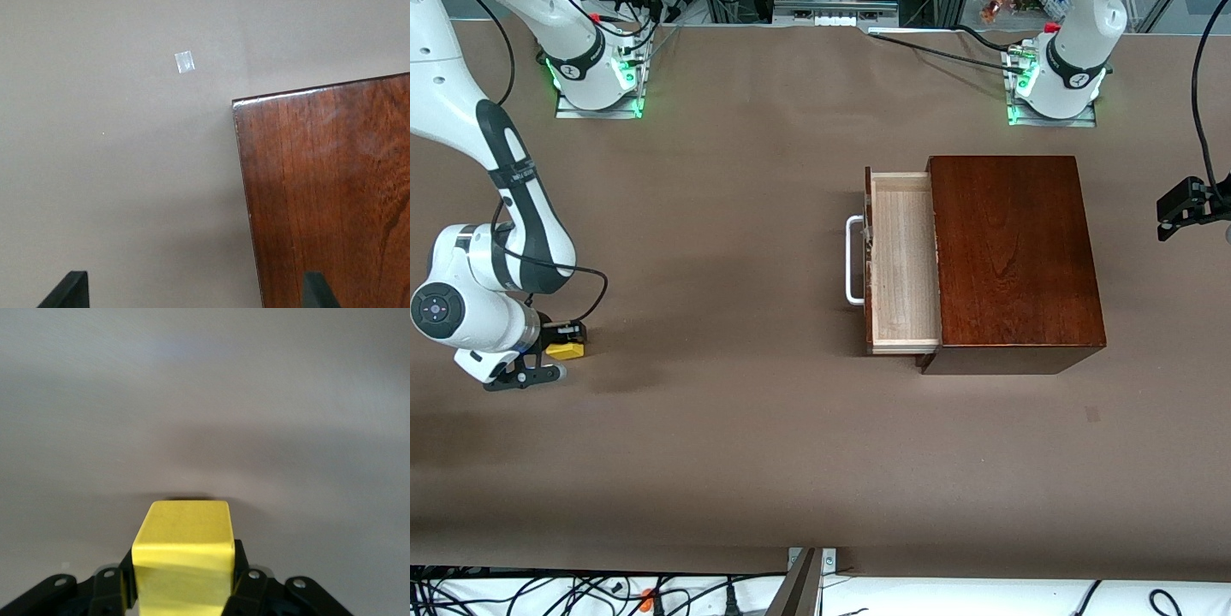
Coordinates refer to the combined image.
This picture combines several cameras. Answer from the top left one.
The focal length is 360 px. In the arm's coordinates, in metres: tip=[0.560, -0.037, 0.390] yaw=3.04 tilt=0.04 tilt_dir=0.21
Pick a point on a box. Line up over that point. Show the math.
Box: pixel (384, 215)
Where the gripper would land: (221, 158)
Gap right in the image ≈ 0.163 m
Gap up in the image ≈ -0.029 m
Image right, in the arm's axes = (cos(yaw), sin(yaw)) = (cos(3.04), sin(3.04)) = (-0.995, 0.101)
Image up, in the arm's axes = (-sin(yaw), cos(yaw)) = (-0.101, -0.995)
Move = gap right * image right + gap up * image up = 0.163 * (-0.995, 0.101) + (-0.029) * (-0.101, -0.995) = (-0.159, 0.045) m
Goal = tip + move = (0.560, -0.037) + (-0.159, 0.045) = (0.401, 0.008) m
Distance to move = sqrt((-0.159)^2 + 0.045^2) = 0.165 m
Lined up already (within 0.02 m)? 0.165 >= 0.02, so no
